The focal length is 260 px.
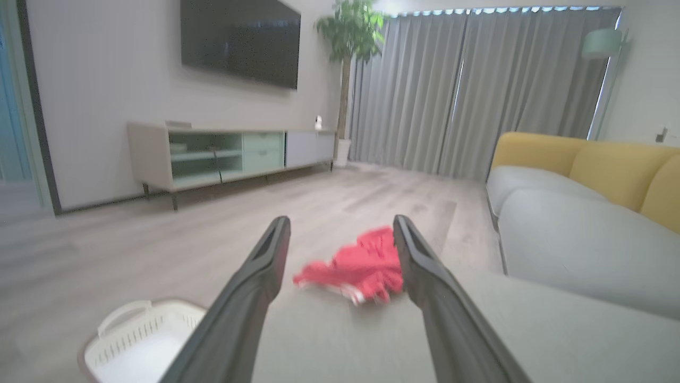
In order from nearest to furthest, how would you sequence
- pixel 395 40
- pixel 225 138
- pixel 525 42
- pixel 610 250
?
pixel 610 250
pixel 225 138
pixel 525 42
pixel 395 40

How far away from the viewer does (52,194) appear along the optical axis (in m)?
1.298

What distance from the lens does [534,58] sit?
2919 mm

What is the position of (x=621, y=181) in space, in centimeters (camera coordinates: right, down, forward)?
(164.3, -12.9, 143.7)

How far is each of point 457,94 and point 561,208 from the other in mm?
2822

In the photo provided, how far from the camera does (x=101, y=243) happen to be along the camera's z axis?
1135mm

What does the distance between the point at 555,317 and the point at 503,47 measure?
12.251 feet

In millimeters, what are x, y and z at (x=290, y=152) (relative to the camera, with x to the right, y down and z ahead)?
(-454, -467, 2385)

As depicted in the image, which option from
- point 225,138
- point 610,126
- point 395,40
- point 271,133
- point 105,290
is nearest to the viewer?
point 105,290

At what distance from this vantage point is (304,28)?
268.5 centimetres

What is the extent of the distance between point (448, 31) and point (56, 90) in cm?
381.8

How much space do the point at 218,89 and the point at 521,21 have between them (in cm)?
342.1

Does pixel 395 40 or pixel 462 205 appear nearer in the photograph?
pixel 462 205

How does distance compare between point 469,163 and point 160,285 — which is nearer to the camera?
point 160,285

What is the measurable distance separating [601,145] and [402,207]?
1539 millimetres

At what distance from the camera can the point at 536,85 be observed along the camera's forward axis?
2.963m

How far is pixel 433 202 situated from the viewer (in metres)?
2.271

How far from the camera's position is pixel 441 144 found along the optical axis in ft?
11.768

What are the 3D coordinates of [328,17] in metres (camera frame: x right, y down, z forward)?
(-0.137, -2.076, 2.855)

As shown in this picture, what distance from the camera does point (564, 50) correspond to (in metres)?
2.776

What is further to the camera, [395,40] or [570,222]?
[395,40]

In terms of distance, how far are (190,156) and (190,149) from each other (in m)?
0.132

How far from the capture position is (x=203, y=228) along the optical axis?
4.547 feet
